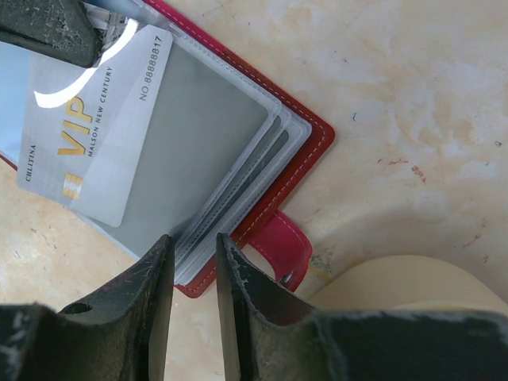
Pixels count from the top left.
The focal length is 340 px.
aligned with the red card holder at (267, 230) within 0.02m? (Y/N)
N
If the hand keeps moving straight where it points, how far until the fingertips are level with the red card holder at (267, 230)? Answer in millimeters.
6mm
